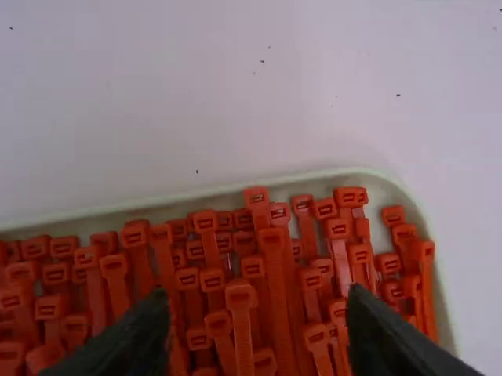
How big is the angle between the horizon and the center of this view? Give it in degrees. 79
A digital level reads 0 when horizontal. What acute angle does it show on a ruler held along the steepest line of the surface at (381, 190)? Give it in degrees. 28
